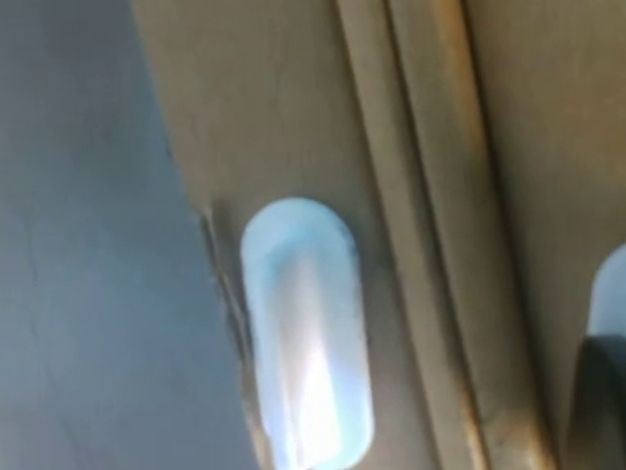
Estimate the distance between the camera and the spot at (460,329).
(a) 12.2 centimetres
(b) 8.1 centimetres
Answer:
(a)
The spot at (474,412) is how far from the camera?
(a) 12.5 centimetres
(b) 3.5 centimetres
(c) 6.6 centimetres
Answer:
(a)
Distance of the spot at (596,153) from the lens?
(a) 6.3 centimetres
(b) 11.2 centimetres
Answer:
(b)
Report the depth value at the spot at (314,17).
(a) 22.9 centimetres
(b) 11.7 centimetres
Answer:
(b)
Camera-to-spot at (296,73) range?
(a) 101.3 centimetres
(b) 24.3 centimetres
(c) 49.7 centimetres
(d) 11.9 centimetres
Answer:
(d)
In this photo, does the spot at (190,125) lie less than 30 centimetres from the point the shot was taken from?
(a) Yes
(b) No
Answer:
(a)
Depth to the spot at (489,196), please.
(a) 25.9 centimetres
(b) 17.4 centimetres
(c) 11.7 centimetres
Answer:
(c)
